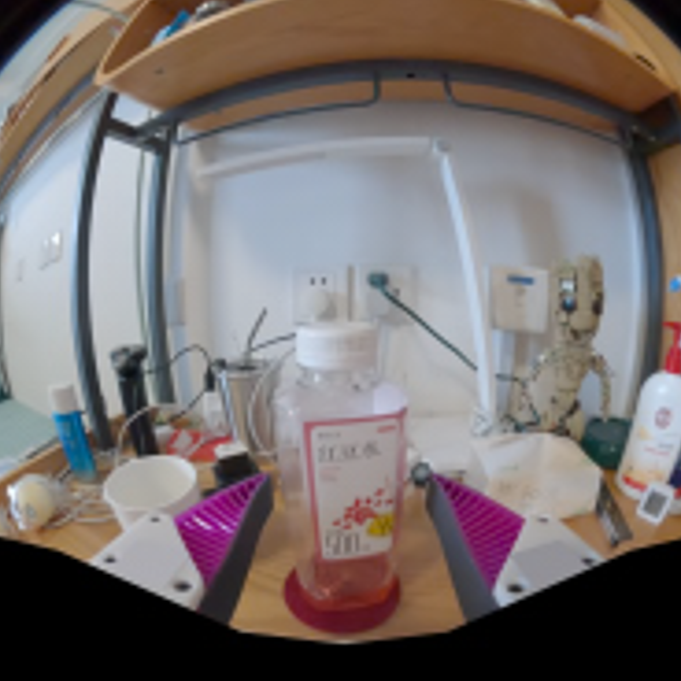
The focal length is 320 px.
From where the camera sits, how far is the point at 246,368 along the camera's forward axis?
0.362m

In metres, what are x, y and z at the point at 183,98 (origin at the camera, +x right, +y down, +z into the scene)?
(-0.224, -0.347, 0.315)

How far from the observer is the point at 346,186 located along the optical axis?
430 millimetres

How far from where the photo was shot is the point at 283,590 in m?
0.182

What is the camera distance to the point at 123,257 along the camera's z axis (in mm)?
527

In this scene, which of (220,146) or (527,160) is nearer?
(527,160)

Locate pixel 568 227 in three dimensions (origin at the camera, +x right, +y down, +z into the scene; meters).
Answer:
(0.342, -0.174, 0.376)

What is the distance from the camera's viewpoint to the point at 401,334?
448 millimetres

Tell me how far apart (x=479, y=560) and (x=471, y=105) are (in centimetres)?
41.1

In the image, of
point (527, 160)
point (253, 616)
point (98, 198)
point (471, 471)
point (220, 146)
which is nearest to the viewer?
point (253, 616)

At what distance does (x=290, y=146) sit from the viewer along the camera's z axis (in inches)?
17.07

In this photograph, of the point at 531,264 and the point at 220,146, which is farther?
the point at 220,146

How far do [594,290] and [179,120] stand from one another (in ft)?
1.860

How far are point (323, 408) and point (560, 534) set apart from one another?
0.361ft

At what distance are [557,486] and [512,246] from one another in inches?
12.79

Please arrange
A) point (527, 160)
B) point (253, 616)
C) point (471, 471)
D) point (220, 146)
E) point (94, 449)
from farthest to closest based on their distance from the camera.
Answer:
point (220, 146), point (527, 160), point (94, 449), point (471, 471), point (253, 616)

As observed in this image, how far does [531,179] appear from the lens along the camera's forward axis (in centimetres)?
37.6

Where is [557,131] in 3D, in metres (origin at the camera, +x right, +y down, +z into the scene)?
(0.350, -0.347, 0.346)

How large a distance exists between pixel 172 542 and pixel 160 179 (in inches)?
22.11

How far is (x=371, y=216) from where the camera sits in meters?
0.431

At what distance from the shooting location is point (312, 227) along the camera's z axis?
0.448 meters

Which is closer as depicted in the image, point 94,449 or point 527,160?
point 94,449

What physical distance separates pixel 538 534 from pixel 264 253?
0.471 m
